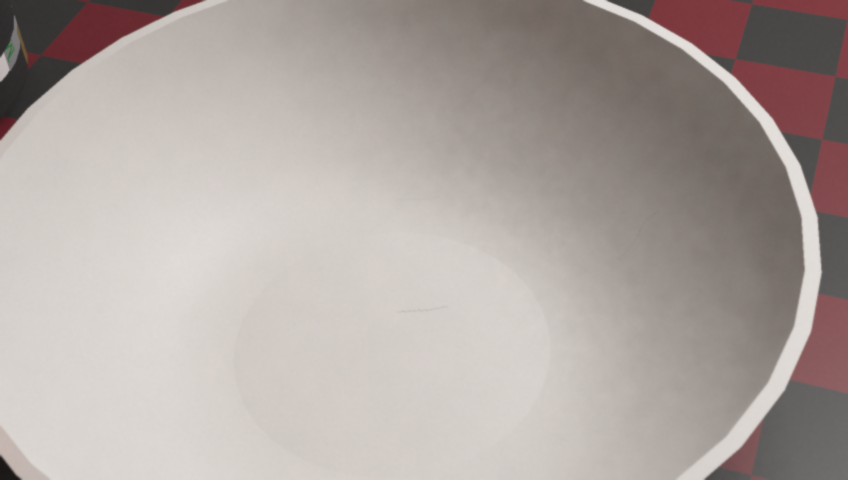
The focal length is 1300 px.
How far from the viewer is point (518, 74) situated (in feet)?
1.05

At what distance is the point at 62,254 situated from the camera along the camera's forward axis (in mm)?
285

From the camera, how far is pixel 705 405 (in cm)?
25.0

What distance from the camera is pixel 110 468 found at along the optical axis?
0.25 metres

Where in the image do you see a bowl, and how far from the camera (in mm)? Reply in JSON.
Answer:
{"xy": [397, 250], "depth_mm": 313}

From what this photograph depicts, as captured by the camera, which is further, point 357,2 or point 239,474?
point 357,2

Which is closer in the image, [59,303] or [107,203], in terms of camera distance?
[59,303]

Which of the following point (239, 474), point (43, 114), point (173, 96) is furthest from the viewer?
point (173, 96)

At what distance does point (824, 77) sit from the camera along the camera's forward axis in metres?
0.36

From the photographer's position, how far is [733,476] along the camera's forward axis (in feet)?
0.88

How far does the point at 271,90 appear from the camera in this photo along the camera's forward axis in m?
0.32

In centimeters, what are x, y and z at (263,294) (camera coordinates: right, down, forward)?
(-3.8, 1.3, 30.4)

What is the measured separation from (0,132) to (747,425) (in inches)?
8.90

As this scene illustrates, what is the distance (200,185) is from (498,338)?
8.2cm

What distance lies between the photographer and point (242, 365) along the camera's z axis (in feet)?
0.95

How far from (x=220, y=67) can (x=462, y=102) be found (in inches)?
2.38

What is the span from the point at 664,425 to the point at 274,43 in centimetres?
13.7

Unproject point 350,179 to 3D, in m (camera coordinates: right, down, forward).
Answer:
(-0.018, -0.015, 0.325)
